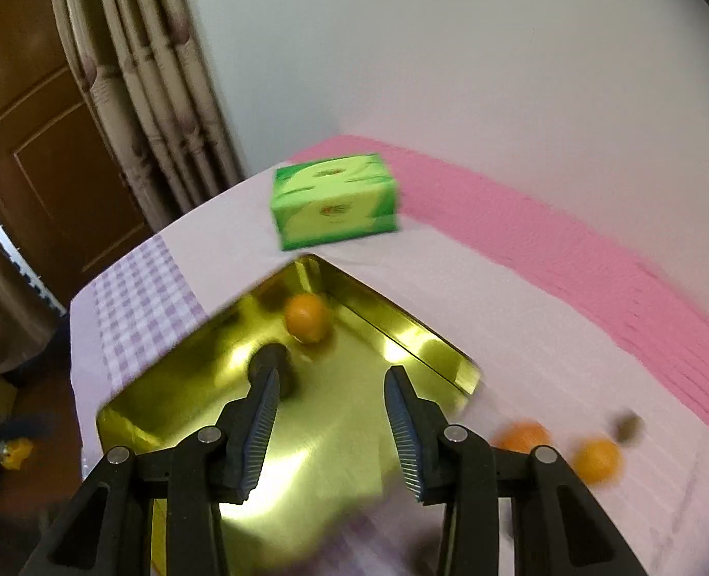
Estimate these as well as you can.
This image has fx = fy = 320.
Prompt: I want to know how far the tissue pack at [335, 206] is from the camera. Report lengths in cm. Reply in plain English.
Response: 31.5 centimeters.

Prompt: For this image, determine the depth of the dark fruit at [274, 357]. Report lengths in cm. Reply in plain English.
Response: Around 22.1 centimeters.

Prompt: Which is the closer of the two, the orange at [306, 316] or the tray at [425, 340]? Reply in plain English.
Response: Going with the tray.

